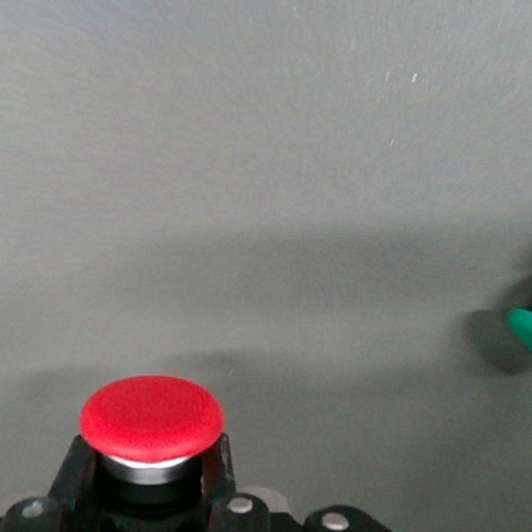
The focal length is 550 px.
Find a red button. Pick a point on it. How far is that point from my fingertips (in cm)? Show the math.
Where the fingertips would meet: pixel (151, 490), depth ≈ 16.4 cm
Red button: pixel (145, 418), depth ≈ 14.7 cm
Forward = object depth − fingertip depth = 14.7 − 16.4 = -1.7 cm
Right of the fingertips ≈ 0.0 cm
Down from the fingertips ≈ -2.6 cm
Total distance = √(forward² + right² + down²) = √((-1.7)² + 0.0² + (-2.6)²) = 3.1 cm
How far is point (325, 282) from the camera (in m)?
0.21
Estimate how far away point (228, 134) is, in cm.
19.9
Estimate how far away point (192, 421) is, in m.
0.15
